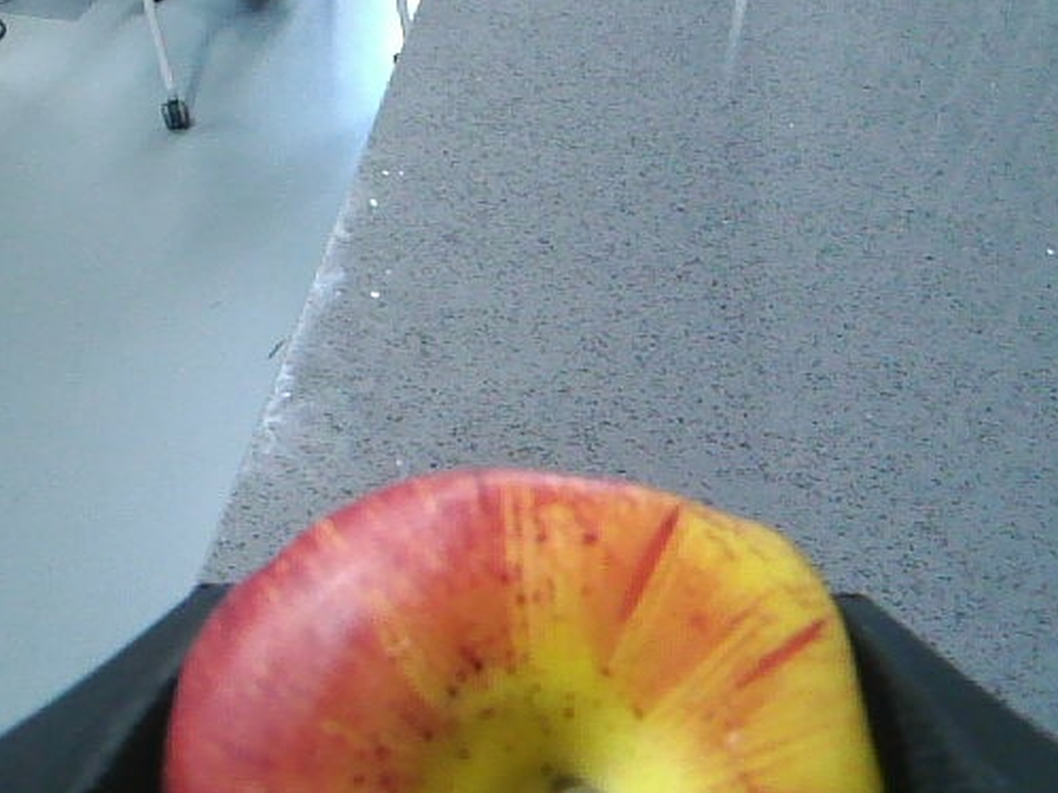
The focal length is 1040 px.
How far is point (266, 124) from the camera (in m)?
2.196
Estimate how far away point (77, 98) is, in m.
2.228
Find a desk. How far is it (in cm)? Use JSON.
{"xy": [817, 249], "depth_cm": 67.3}
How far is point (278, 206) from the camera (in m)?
2.024
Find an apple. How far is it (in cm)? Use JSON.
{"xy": [531, 713], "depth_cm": 8.9}
